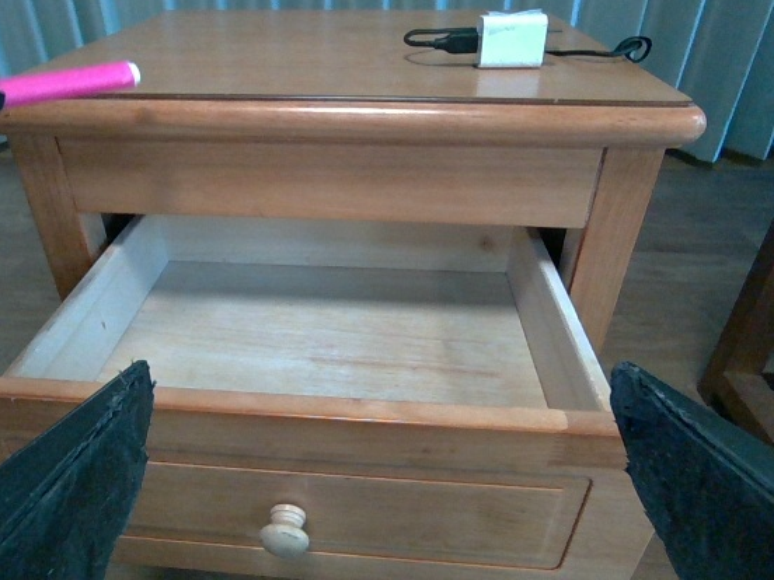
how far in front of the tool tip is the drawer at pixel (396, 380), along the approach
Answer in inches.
about 9.0 in
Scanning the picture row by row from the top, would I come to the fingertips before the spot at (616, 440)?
yes
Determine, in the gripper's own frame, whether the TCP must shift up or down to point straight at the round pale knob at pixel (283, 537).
down
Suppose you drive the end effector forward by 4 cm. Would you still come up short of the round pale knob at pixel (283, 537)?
yes
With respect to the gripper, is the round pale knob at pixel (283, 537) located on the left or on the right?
left
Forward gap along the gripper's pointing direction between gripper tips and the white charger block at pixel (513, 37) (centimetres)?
about 35.8 cm
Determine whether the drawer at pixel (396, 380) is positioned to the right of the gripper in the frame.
yes
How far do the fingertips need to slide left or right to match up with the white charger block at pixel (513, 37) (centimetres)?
12.9 cm to the right
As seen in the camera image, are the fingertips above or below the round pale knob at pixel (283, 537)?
above
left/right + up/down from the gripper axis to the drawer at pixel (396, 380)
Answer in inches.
1.7 in to the right and 8.5 in down
